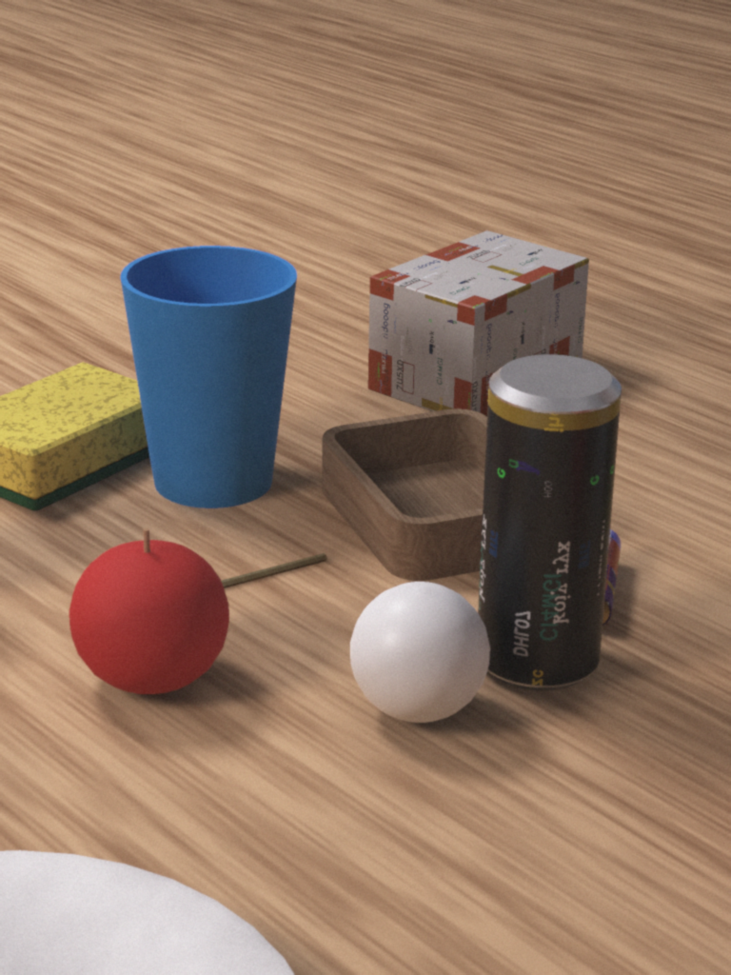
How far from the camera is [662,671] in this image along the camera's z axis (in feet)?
2.72

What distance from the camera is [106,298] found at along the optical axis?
4.013ft

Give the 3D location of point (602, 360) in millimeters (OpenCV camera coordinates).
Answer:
(140, -75, 1144)

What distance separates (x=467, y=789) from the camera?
0.75 m

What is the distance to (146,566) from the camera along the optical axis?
78.2cm

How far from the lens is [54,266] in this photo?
4.185 ft

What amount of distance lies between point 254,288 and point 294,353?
0.17 meters

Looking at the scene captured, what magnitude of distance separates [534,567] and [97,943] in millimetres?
241

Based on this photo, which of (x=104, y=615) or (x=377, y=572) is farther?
(x=377, y=572)

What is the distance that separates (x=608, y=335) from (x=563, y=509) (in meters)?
0.43

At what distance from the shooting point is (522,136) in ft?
5.15

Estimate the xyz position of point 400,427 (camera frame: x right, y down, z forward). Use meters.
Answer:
(0.018, -0.031, 0.988)

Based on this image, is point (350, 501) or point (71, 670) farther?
point (350, 501)

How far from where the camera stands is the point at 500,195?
1428 millimetres

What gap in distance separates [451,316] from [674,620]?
246mm

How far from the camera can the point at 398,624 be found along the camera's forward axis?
2.500 feet

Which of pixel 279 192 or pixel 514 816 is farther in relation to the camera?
pixel 279 192
